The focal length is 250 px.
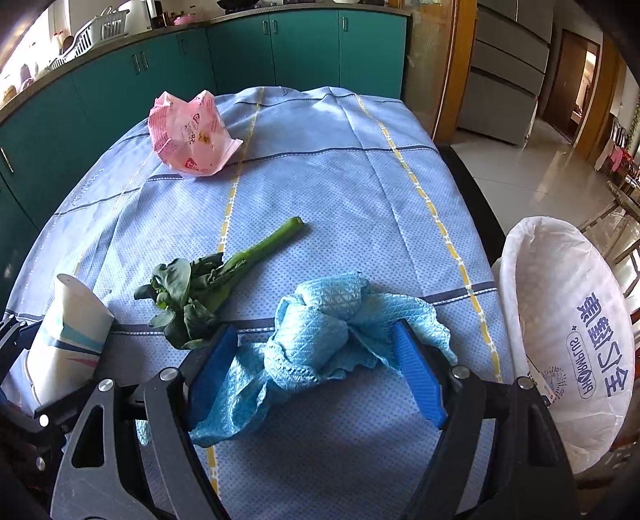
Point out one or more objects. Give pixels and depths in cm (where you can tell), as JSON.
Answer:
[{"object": "crumpled light-blue cloth", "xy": [320, 320], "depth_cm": 9.7}, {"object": "pink wrapper", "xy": [188, 135], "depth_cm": 18.5}, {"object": "white lined trash bag", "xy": [568, 320]}, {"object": "wilted green vegetable stalk", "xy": [192, 287], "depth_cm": 11.8}]

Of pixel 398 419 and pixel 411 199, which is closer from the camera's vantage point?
pixel 398 419

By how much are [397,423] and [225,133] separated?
0.26m

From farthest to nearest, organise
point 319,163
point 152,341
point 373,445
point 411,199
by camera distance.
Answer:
point 319,163, point 411,199, point 152,341, point 373,445

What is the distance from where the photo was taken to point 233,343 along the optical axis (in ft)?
0.35

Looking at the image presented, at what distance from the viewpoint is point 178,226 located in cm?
17.3

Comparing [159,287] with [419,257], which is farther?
[419,257]

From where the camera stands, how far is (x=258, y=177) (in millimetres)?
202

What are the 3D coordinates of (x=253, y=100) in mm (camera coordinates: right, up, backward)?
(-96, 243, -312)

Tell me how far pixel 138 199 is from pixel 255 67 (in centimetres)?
158.3

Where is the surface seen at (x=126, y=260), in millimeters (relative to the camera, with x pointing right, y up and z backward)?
(-153, 0, -156)

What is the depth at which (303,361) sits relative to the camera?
93mm

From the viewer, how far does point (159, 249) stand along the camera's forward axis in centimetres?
16.0

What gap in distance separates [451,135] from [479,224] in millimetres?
663

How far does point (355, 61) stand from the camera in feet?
3.83

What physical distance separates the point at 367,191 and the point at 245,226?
9.6 cm

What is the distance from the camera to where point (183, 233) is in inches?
6.58

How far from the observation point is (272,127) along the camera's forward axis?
26.6cm
